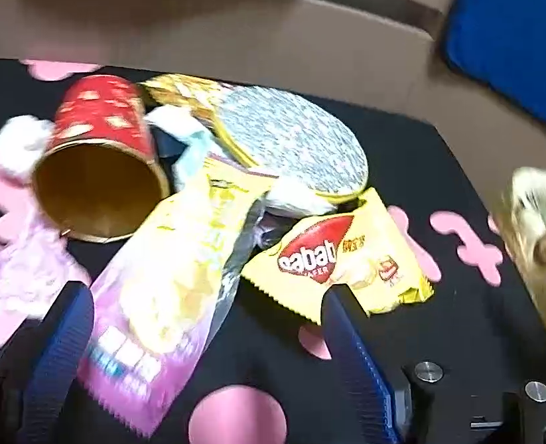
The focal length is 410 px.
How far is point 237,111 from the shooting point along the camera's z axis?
0.820 ft

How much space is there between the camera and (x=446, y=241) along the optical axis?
0.298 m

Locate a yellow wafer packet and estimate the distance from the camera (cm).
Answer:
(343,263), 22.3 cm

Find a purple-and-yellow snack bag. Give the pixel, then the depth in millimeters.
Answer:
(165,301), 174 millimeters

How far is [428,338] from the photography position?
0.231 metres

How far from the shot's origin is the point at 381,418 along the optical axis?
2.97 inches

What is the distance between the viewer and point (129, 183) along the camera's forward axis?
0.708ft

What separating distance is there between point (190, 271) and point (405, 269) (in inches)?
5.16

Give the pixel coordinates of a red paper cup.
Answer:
[99, 170]

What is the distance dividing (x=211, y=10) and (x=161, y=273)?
10.18 inches

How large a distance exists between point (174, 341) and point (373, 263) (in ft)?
0.404

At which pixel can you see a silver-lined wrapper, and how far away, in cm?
(290, 143), 24.6 cm

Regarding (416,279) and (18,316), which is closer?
(18,316)

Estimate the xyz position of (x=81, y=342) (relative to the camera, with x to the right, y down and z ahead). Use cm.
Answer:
(-5.0, 3.4, 9.8)

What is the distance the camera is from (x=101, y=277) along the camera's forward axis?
180mm

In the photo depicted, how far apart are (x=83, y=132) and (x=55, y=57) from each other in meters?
0.227

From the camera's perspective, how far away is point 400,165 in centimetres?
35.1

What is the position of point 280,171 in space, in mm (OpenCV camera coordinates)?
(4, -28, 224)

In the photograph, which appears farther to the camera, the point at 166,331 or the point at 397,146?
the point at 397,146

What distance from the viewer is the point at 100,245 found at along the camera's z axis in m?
0.212

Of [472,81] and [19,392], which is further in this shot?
[472,81]
